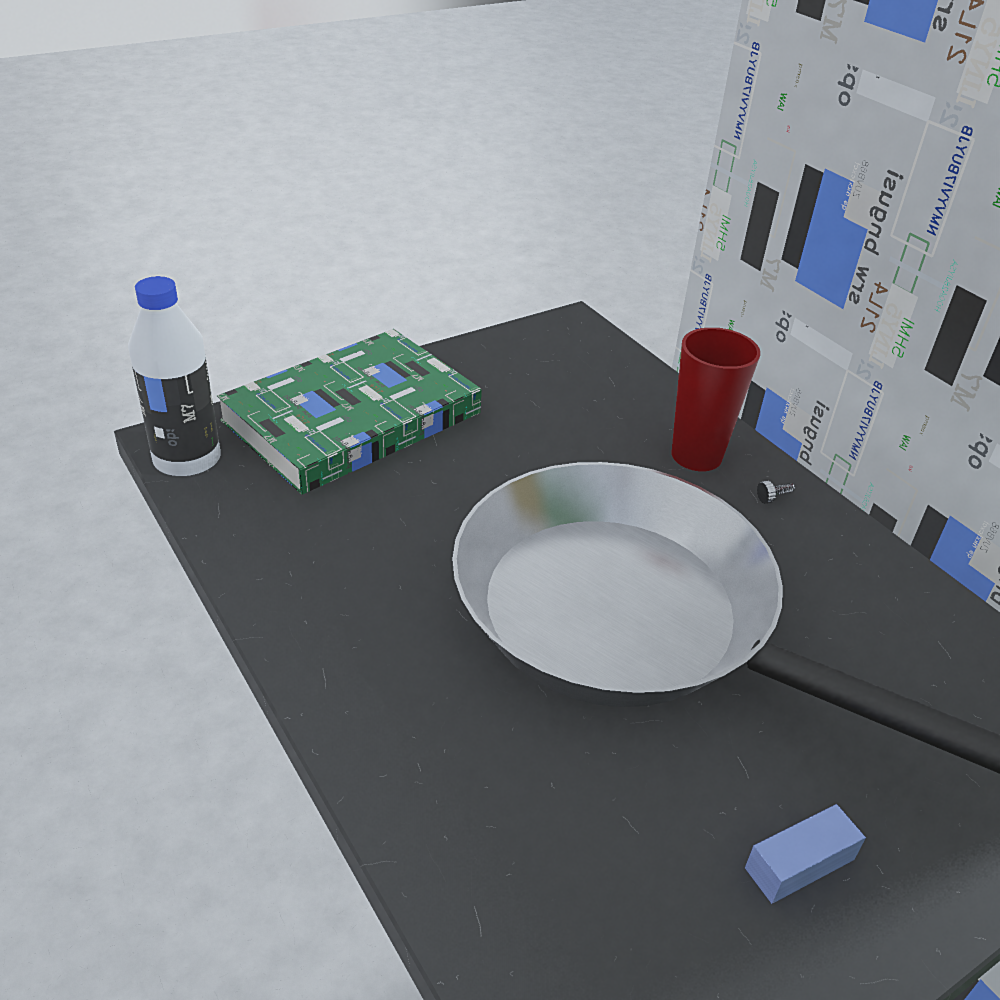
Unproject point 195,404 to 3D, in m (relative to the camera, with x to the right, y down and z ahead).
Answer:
(-0.248, -0.078, 0.817)

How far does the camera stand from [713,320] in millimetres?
1207

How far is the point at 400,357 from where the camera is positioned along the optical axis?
3.164 ft

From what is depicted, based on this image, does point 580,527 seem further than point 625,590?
Yes

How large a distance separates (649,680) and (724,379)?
10.54 inches

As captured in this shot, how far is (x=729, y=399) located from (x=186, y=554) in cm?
45.8

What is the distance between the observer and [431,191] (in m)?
3.437

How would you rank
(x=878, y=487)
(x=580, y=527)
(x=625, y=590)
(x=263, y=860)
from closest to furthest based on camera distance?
(x=625, y=590) < (x=580, y=527) < (x=878, y=487) < (x=263, y=860)

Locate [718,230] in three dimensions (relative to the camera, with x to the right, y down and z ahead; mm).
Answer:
(251, -310, 1153)

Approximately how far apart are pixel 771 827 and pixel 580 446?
398 mm

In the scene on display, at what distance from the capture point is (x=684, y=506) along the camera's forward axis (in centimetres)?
81.1

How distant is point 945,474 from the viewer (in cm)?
99.1

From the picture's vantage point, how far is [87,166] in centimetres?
344.6

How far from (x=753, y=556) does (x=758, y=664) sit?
0.366ft

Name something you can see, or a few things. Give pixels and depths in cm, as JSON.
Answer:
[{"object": "block", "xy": [804, 853], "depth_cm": 58.1}, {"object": "book", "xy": [348, 408], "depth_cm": 89.5}]

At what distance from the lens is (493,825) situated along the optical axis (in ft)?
2.011

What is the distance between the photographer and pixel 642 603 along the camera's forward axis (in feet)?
2.493

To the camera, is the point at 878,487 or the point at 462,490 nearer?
the point at 462,490
